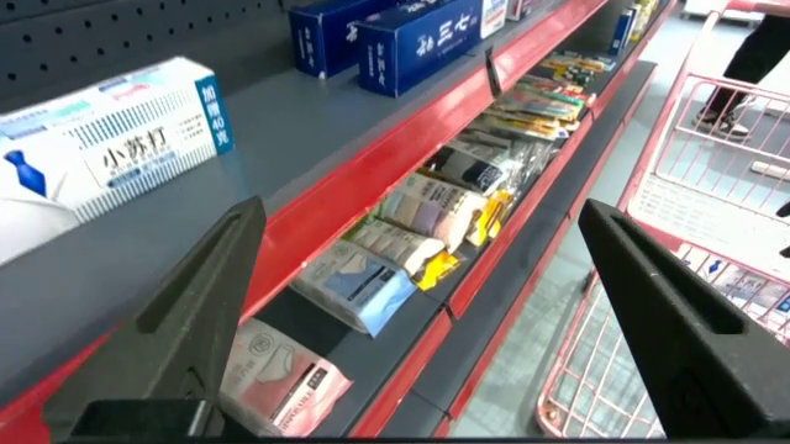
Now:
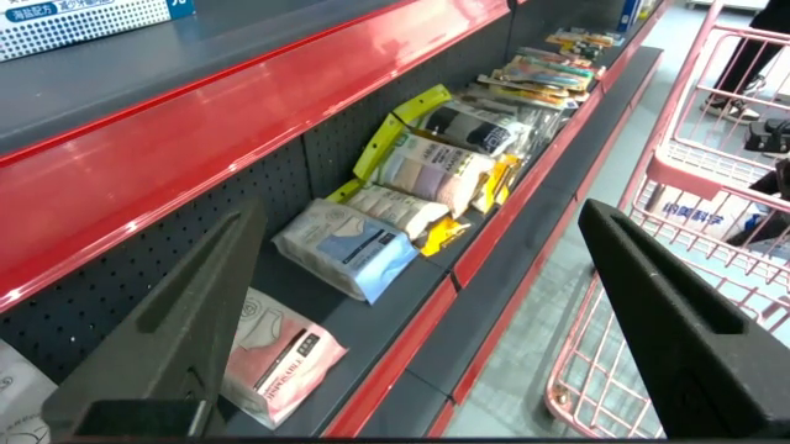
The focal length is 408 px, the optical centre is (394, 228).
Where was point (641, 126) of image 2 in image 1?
[634, 140]
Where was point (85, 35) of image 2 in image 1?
[157, 183]
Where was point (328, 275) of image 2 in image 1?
[334, 309]
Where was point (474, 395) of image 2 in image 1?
[470, 409]
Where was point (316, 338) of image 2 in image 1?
[324, 372]
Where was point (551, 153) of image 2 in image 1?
[541, 184]
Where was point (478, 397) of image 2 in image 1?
[473, 412]
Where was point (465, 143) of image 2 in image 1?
[461, 181]
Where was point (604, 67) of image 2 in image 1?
[594, 94]
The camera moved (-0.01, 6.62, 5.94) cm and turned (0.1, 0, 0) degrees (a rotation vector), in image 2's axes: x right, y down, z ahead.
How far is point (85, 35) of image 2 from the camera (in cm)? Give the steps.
Same point in image 1: (157, 183)
Lens distortion: small
Without the rotation = (157, 183) rotated by (-0.1, 0, 0) degrees = (157, 184)
Parallax in y = 184 - 35 = 149 px
Pixels from centre = 184 - 228 = -44 px
Depth = (focal length * move down - pixels from centre * move ahead) / parallax = (408 * 6.62 - (-44) * 5.94) / 149 = (2700.96 - (-261.36)) / 149 = 2962.32 / 149 = 19.9 cm
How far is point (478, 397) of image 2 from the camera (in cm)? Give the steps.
Same point in image 1: (473, 412)
Lens distortion: small
Without the rotation = (473, 412) rotated by (-0.1, 0, 0) degrees = (473, 413)
Parallax in y = 413 - 397 = 16 px
Pixels from centre = 413 - 228 = 185 px
Depth = (focal length * move down - pixels from centre * move ahead) / parallax = (408 * 6.62 - 185 * 5.94) / 16 = (2700.96 - 1098.9) / 16 = 1602.06 / 16 = 100.1 cm
